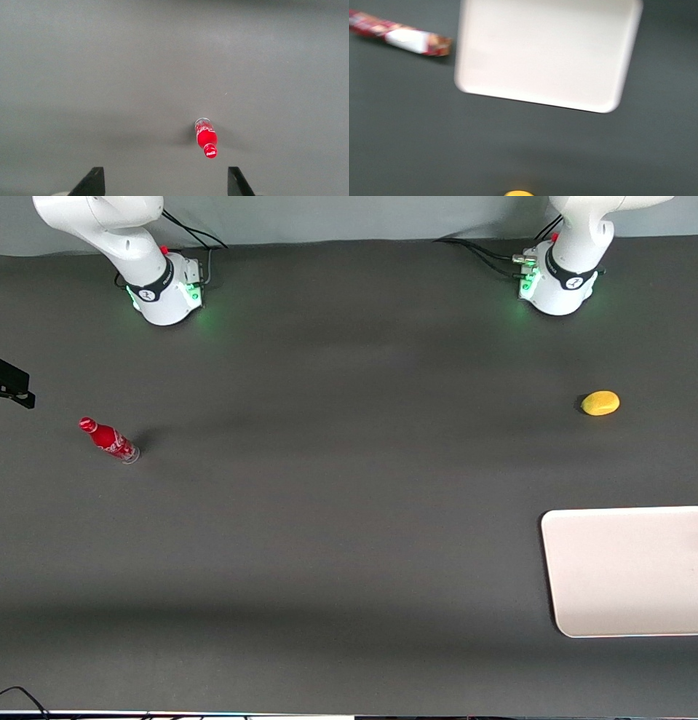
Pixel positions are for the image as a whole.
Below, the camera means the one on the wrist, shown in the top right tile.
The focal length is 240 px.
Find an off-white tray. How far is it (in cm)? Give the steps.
Position in the image: (548, 42)
Endpoints: (459, 29), (631, 54)
Size in the image = sqrt((631 - 459)**2 + (54 - 29)**2) = 174 px
True size ~ 39.6 cm
Depth = focal length * true size / size in the image = 240 * 39.6 / 174 = 54.6 cm
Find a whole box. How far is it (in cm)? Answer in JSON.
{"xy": [384, 31], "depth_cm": 51.3}
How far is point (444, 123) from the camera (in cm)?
60.1
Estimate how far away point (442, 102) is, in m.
0.590
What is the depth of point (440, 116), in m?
0.598
